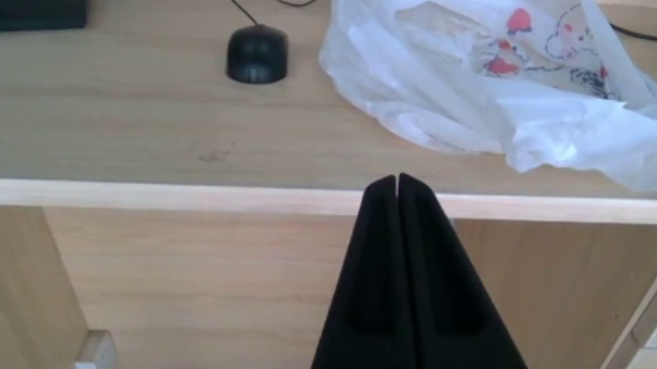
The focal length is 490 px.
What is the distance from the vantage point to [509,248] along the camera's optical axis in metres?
0.63

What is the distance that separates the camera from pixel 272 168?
0.991 feet

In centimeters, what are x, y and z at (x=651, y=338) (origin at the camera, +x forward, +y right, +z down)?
(36.3, 26.1, 12.4)

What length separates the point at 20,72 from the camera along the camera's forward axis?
0.41m

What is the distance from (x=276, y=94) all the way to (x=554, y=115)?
22.1cm

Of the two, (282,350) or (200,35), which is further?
(282,350)

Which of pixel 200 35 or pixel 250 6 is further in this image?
pixel 250 6

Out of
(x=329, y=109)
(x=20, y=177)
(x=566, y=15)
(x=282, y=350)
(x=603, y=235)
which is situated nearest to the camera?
(x=20, y=177)

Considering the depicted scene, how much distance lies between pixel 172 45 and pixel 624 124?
40.1 centimetres

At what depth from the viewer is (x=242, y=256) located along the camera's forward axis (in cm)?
99.6

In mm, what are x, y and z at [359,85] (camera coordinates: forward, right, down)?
(374, 24, -75)

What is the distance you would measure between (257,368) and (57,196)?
3.446 feet

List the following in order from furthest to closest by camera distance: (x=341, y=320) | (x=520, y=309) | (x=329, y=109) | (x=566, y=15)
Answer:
(x=520, y=309), (x=566, y=15), (x=329, y=109), (x=341, y=320)

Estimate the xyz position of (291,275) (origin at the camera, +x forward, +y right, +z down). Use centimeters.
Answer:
(102.6, -7.7, 19.6)

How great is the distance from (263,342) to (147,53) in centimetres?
86.3

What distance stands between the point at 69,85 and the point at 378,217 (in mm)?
370

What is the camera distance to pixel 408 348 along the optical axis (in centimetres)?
7.0

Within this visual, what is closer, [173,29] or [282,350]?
[173,29]

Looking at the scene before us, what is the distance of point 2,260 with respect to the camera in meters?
0.81

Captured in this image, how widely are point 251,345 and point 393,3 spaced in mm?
922

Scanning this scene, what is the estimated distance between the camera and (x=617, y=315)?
0.40 m

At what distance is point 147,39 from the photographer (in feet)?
1.61

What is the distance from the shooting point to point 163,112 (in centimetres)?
35.9
